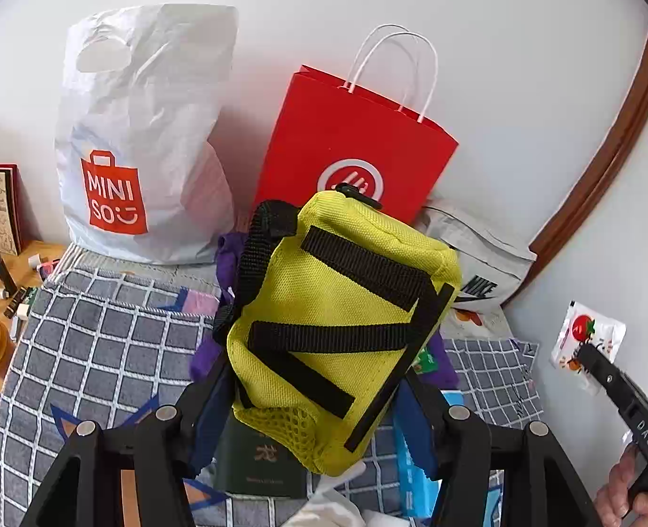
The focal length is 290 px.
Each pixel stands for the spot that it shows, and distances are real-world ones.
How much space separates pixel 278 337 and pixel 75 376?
28.8 centimetres

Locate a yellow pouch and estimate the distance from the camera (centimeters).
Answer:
(345, 313), 9.6 centimeters

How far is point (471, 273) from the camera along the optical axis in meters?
0.479

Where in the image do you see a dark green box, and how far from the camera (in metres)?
(265, 459), 0.196 metres

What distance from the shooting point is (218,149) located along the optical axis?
41.1cm

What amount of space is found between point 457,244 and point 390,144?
0.737 feet

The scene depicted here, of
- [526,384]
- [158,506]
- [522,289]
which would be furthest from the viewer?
[522,289]

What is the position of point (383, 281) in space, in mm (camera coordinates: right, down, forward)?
(20, 6, 95)

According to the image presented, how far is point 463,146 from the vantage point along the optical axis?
457 millimetres

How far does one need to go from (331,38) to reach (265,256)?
38.6cm

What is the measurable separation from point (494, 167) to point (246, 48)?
1.614ft

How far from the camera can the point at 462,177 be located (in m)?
0.505

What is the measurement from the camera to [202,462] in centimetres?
6.1

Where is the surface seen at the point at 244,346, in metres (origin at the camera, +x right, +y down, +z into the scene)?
(-0.029, 0.030, 0.100)

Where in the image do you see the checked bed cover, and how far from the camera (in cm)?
[94,355], 23.6 cm

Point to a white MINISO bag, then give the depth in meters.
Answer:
(141,142), 0.207 meters

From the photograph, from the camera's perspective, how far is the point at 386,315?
94 millimetres

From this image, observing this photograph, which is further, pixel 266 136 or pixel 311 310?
pixel 266 136

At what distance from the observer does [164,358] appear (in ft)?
0.897

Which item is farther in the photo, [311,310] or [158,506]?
[311,310]

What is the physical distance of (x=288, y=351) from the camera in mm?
96
